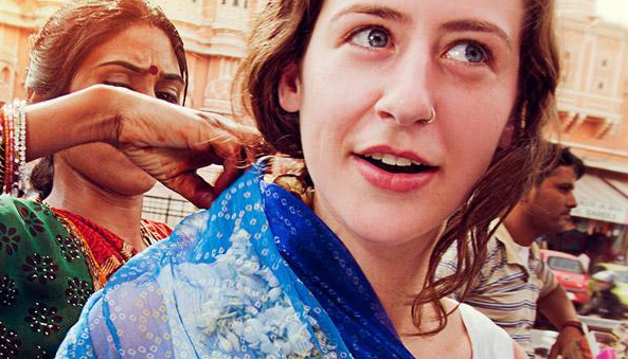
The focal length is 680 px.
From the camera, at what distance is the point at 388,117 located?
29.0 inches

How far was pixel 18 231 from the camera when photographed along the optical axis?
1.10 metres

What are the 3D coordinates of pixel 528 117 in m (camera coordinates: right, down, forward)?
(0.30, -0.09, 0.94)

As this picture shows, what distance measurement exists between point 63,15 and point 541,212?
164 centimetres

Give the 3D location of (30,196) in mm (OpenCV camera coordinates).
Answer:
(-573, 34, 1390)

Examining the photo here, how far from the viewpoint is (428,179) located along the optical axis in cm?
77

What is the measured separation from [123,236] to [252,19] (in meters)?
0.59

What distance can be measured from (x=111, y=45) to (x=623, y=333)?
7.23 ft

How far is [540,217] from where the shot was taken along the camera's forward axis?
89.0 inches

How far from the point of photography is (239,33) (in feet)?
9.26

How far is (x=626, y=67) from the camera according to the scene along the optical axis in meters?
5.79

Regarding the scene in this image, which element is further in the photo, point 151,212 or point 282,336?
point 151,212

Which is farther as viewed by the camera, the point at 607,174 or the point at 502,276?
the point at 607,174

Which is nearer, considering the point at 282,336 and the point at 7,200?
the point at 282,336

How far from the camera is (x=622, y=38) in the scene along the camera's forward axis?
18.4ft

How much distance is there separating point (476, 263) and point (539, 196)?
1563 millimetres

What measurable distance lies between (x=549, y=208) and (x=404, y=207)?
1.79 metres

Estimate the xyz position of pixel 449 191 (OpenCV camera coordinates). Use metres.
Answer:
(0.16, 0.01, 0.79)

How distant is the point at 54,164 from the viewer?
1.42m

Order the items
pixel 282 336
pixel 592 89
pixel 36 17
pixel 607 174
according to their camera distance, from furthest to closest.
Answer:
pixel 607 174
pixel 592 89
pixel 36 17
pixel 282 336

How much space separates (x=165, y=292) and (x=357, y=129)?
280 mm

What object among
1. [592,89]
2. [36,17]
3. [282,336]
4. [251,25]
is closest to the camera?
[282,336]

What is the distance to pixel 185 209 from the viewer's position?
259 centimetres
